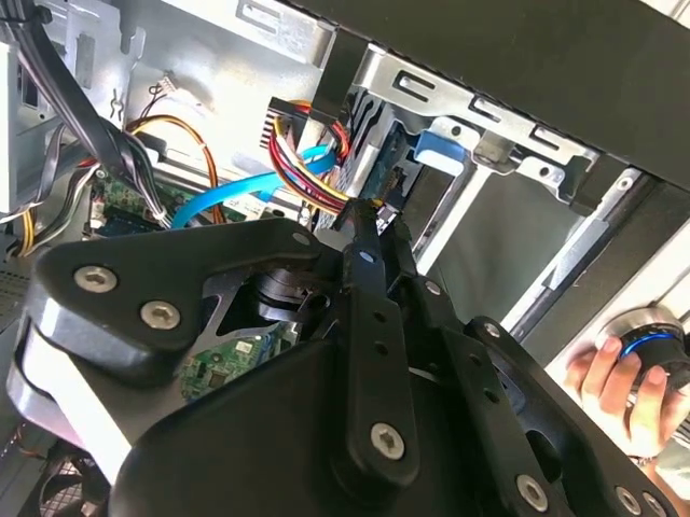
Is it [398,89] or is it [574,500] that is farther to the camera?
[398,89]

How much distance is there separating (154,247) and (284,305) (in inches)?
1.50

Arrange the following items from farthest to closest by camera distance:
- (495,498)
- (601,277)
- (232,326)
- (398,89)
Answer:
(601,277), (398,89), (232,326), (495,498)

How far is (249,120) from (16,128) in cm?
16.7

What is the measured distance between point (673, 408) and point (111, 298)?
19.06 inches

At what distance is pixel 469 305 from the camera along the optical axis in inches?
9.91

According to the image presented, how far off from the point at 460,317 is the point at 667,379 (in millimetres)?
242

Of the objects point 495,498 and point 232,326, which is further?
point 232,326

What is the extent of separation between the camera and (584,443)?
8.8 centimetres

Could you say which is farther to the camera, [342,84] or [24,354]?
[342,84]

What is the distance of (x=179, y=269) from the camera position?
0.081 m

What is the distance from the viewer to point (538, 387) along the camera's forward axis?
10.3cm

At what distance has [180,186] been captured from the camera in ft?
1.025

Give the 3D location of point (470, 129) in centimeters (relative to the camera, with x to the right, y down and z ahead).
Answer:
(4.2, -4.2, 14.0)

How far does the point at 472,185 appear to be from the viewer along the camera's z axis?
15.6 centimetres

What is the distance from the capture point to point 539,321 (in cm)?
16.7

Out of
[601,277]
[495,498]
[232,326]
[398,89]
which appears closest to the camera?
[495,498]

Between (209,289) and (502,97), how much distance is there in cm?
9.5

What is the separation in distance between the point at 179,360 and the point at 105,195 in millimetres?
284

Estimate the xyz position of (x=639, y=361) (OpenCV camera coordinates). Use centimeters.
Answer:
(25.7, 9.1, 36.6)

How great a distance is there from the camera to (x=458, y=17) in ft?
0.361

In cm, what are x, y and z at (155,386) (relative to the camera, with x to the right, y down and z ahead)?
(-3.0, 2.1, 6.8)

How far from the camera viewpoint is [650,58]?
115 millimetres
